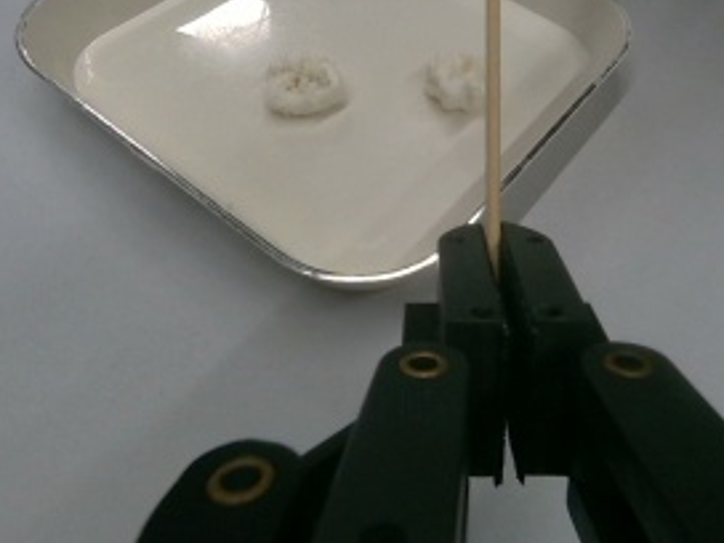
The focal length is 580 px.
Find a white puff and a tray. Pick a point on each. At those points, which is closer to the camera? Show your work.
White puff: pixel (304, 86), depth ≈ 17.2 cm
Tray: pixel (155, 35), depth ≈ 19.3 cm
Compare the depths: 17.2 < 19.3
Answer: white puff
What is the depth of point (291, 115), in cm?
17.9
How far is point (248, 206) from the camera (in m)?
0.160
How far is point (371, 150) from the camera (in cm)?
17.4
